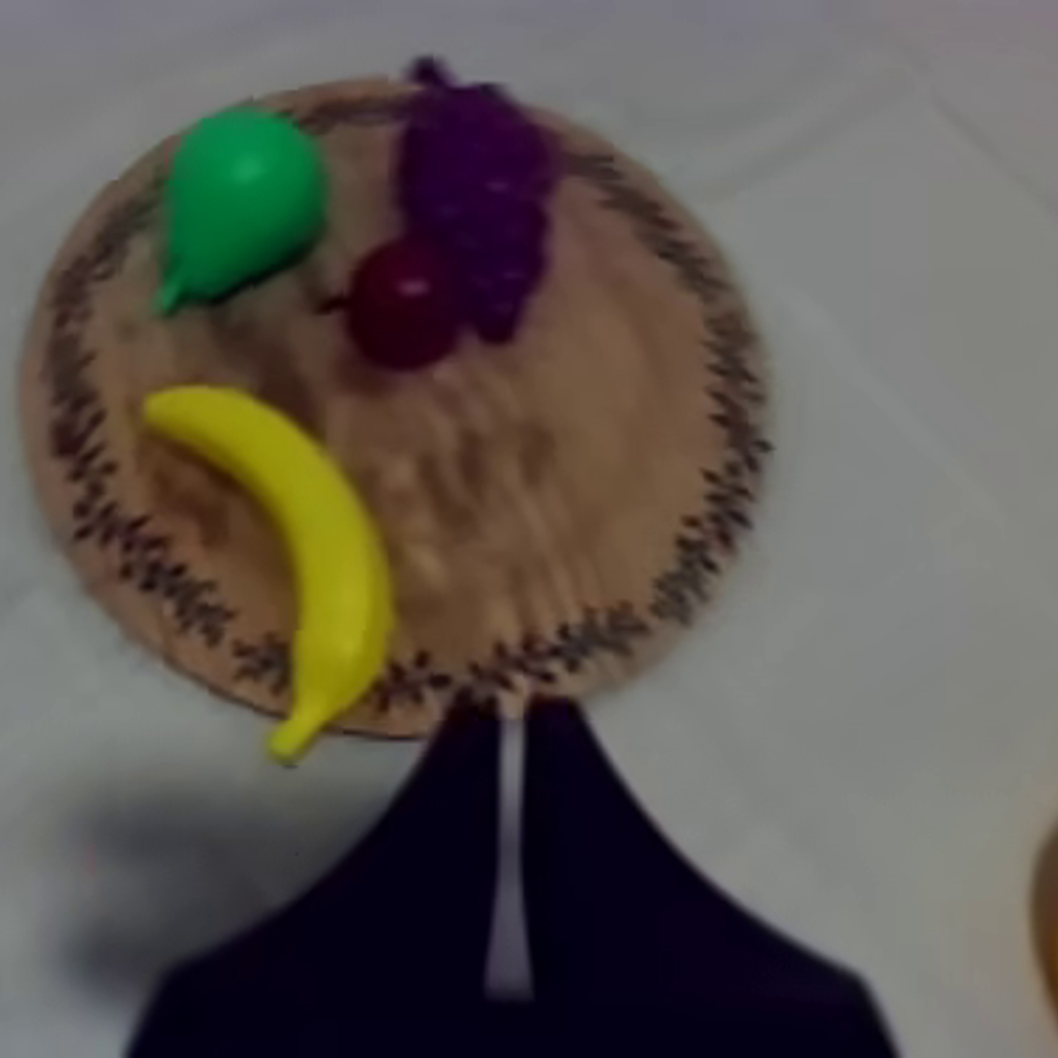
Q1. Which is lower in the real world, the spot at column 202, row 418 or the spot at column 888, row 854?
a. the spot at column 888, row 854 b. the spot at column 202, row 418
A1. a

